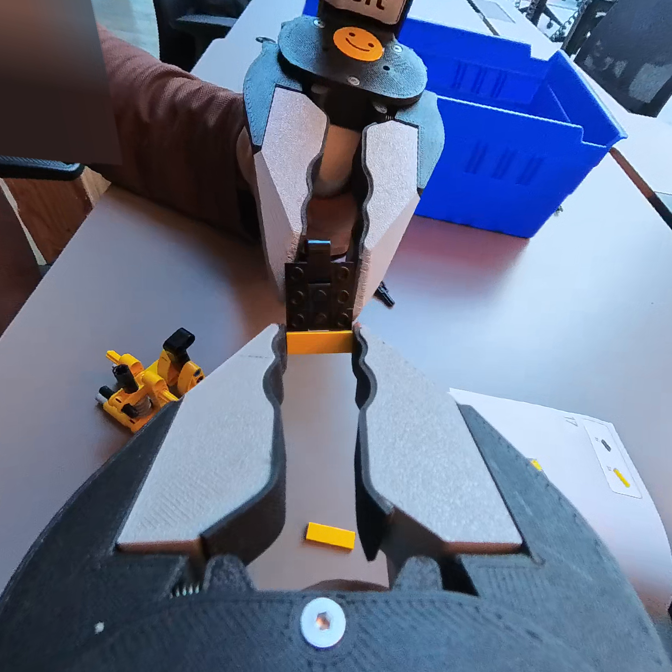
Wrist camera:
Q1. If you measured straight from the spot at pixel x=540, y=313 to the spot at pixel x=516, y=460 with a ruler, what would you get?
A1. 277 millimetres

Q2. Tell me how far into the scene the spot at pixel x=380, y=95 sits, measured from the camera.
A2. 184 millimetres

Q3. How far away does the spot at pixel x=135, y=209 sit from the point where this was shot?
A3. 321 millimetres

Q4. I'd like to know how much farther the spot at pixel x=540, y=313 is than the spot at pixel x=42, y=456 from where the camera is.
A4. 138 millimetres

